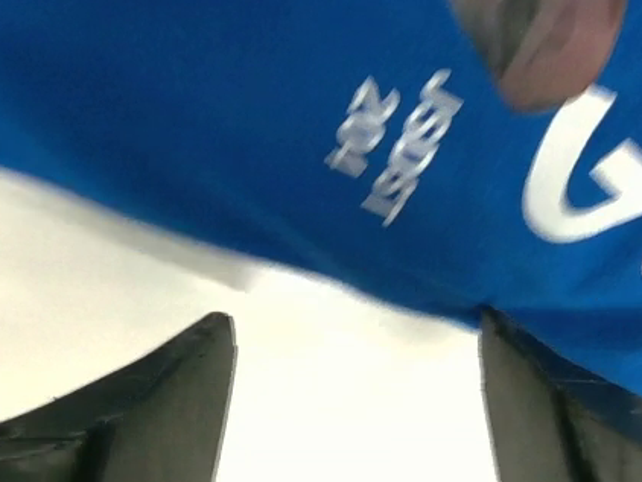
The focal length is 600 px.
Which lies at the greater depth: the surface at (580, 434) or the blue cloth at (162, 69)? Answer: The blue cloth at (162, 69).
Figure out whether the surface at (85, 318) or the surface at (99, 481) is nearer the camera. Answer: The surface at (99, 481).
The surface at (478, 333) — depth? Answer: 170 mm.
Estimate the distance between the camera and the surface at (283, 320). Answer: 167 mm.
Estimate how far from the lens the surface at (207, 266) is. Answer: 159 mm.
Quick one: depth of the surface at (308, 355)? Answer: 173 mm.
